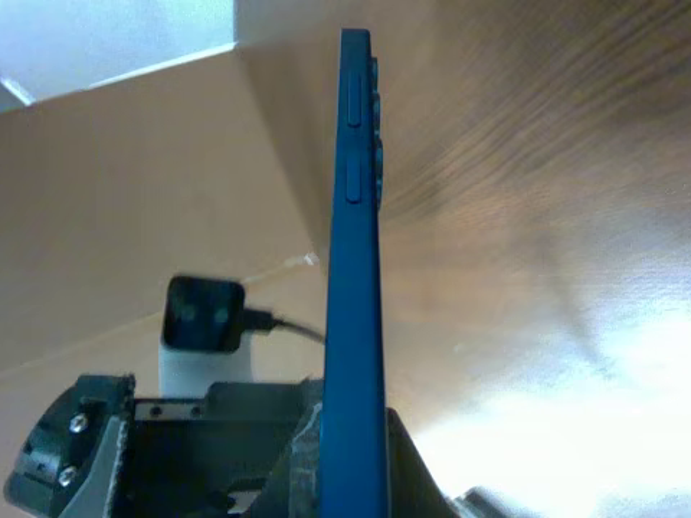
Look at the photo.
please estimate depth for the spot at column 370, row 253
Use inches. 3.4 inches.
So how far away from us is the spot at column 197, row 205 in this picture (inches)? 33.1 inches.
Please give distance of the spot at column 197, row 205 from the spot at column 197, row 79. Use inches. 9.1 inches.
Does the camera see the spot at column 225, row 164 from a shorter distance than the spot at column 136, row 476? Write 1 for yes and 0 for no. 0
